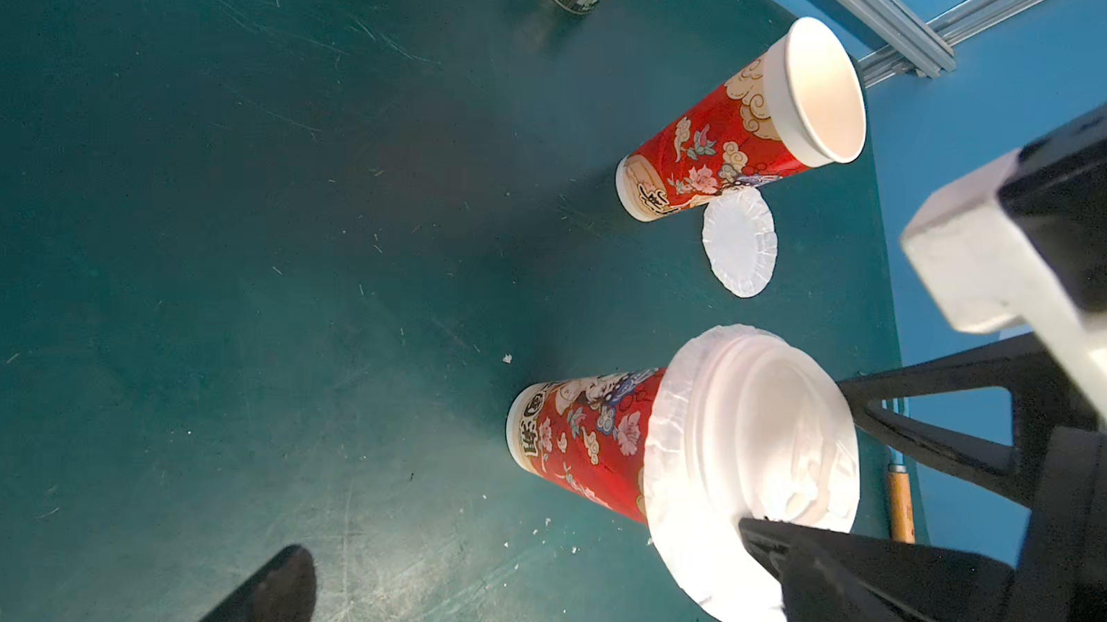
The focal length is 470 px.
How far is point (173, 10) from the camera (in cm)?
26.0
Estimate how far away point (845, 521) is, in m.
0.18
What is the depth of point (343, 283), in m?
0.28
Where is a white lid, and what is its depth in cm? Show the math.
Pixel: (753, 439)
Opposite edges: (674, 579), (813, 361)
Apparent size = sqrt((813 - 674)**2 + (579 - 361)**2) = 259 px
Physical size ~ 9.8 cm
Distance from the camera = focal length * physical size / apparent size = 470 * 9.8 / 259 = 17.8 cm
